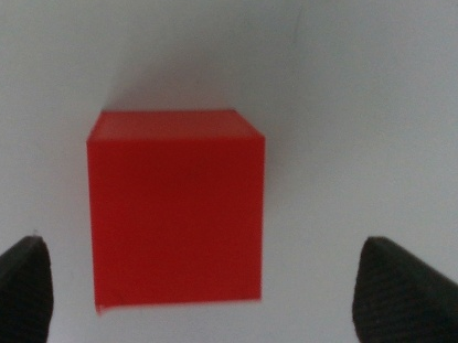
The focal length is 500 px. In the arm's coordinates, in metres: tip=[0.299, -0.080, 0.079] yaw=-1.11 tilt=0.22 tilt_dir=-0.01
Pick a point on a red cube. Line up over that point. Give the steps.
Red cube: at (176, 205)
Where the gripper would land: (189, 251)
Error right in the image ≈ -0.005 m
Error up in the image ≈ 0.013 m
Image right, in the arm's axes = (cos(yaw), sin(yaw)) = (cos(-1.11), sin(-1.11)) = (0.445, -0.896)
Image up, in the arm's axes = (-sin(yaw), cos(yaw)) = (0.896, 0.445)
Move = error right * image right + error up * image up = -0.005 * (0.445, -0.896) + 0.013 * (0.896, 0.445) = (0.009, 0.010) m
Target = tip + move = (0.299, -0.080) + (0.009, 0.010) = (0.308, -0.070) m
Length of the move = sqrt(0.009^2 + 0.010^2) = 0.013 m
Lined up before moving (within 0.02 m)? 0.013 < 0.02, so yes
